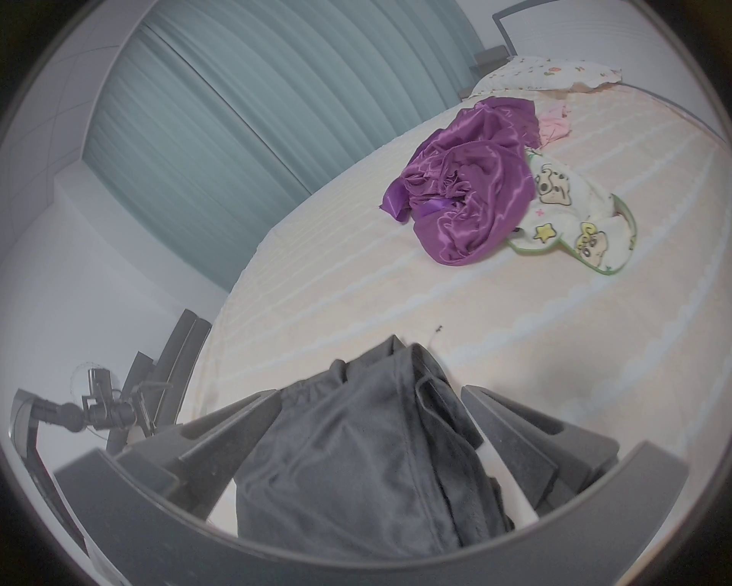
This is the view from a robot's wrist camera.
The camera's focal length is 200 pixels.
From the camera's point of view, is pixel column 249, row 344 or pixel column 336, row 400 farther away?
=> I think pixel column 249, row 344.
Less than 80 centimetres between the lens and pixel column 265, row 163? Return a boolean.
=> false
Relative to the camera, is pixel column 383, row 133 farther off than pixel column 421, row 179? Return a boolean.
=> true
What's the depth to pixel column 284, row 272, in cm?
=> 53.8 centimetres or so.
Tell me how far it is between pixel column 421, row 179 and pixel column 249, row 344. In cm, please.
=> approx 47.5 centimetres
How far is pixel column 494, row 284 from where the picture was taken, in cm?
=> 17.3 centimetres or so.
